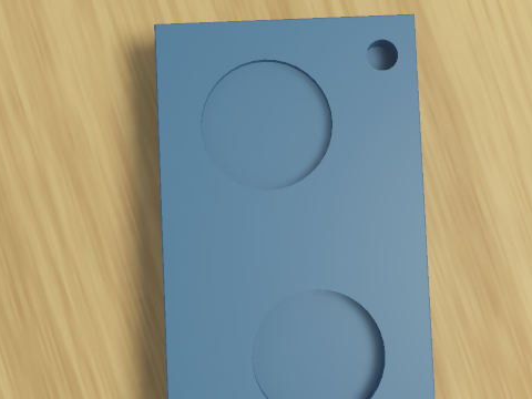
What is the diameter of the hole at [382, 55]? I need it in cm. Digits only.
1
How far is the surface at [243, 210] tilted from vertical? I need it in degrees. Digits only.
90
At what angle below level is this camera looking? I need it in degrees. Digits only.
87
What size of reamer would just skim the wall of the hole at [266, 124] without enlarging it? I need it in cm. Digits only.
4
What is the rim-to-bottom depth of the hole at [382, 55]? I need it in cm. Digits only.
1
